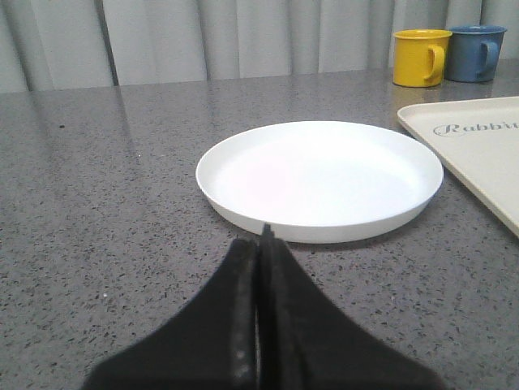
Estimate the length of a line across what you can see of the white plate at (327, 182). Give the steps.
Real size ≈ 17.1 cm
Edges: (197, 182), (440, 182)
Size in the image = 440 - 197 = 243 px
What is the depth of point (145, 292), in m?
0.220
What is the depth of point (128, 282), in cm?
22.9
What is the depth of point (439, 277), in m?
0.217
